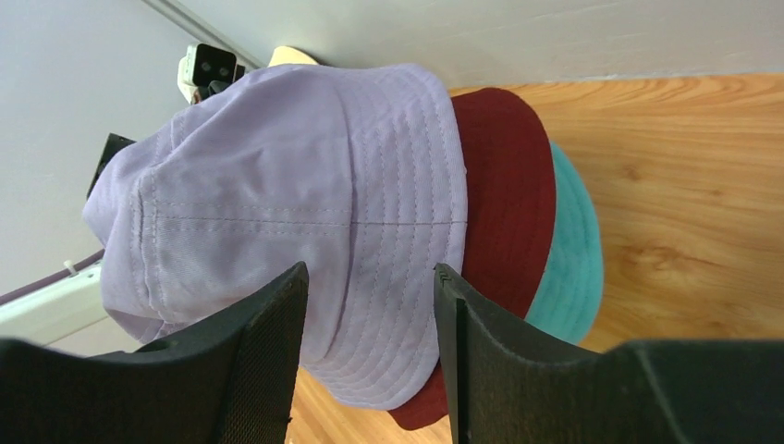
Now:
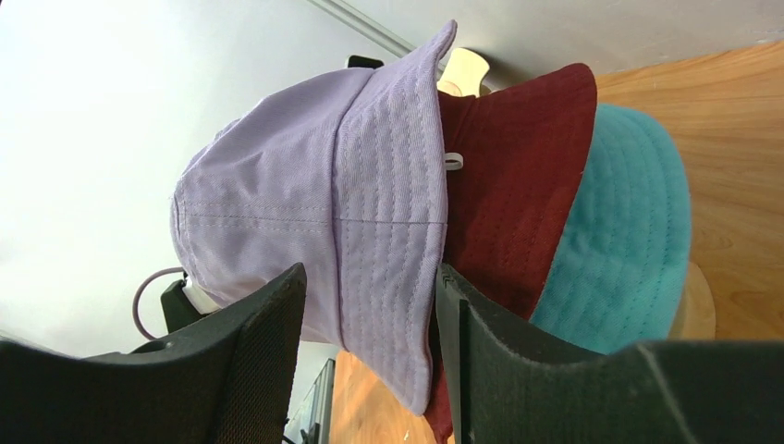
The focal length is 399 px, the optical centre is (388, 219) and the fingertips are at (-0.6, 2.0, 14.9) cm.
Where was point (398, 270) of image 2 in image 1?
[421, 269]
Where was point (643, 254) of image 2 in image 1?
[573, 243]
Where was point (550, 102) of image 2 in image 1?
[509, 126]
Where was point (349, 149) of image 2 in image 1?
[369, 157]
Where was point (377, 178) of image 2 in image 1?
[399, 184]
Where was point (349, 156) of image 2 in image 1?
[371, 163]
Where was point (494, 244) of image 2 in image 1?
[499, 242]
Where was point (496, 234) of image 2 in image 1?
[500, 234]
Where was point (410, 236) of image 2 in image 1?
[434, 235]
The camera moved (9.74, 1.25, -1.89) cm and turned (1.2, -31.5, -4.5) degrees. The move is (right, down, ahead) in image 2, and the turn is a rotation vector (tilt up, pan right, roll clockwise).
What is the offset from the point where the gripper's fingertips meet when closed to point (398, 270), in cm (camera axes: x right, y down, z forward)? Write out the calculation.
In image 1: (421, 269)
Lens distortion: small
Without the rotation = (421, 269) rotated by (-1.2, 31.5, 4.5) degrees = (675, 304)
Parallax in x = 675 - 398 = 277 px
Pixels from centre = 675 - 388 = 287 px
Depth = (focal length * move right - pixels from centre * move ahead) / parallax = (399 * 9.74 - 287 * (-1.89)) / 277 = (3886.26 - (-542.43)) / 277 = 4428.69 / 277 = 16.0 cm
Right of the camera = (x - centre x) * depth / focal length = (398 - 388) * 16.0 / 399 = 0.4 cm
Down from the camera = (y - centre y) * depth / focal length = (270 - 219) * 16.0 / 399 = 2.0 cm
Offset = (right, down, depth) - fingertips = (0.4, 2.0, 16.0) - (-0.6, 2.0, 14.9) = (1.0, 0.0, 1.1) cm
If I closed now, would that point be between the fingertips? maybe
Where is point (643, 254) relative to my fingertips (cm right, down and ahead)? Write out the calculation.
In image 1: (573, 243)
Lens distortion: small
Without the rotation = (573, 243) rotated by (-1.2, 31.5, 4.5) degrees = (983, 306)
Parallax in x = 983 - 643 = 340 px
Pixels from centre = 983 - 388 = 595 px
Depth = (focal length * move right - pixels from centre * move ahead) / parallax = (399 * 9.74 - 595 * (-1.89)) / 340 = (3886.26 - (-1124.55)) / 340 = 5010.81 / 340 = 14.7 cm
Right of the camera = (x - centre x) * depth / focal length = (643 - 388) * 14.7 / 399 = 9.4 cm
Down from the camera = (y - centre y) * depth / focal length = (254 - 219) * 14.7 / 399 = 1.3 cm
Offset = (right, down, depth) - fingertips = (9.4, 1.3, 14.7) - (-0.6, 2.0, 14.9) = (10.0, -0.7, -0.2) cm
If I closed now, would that point be between the fingertips? no
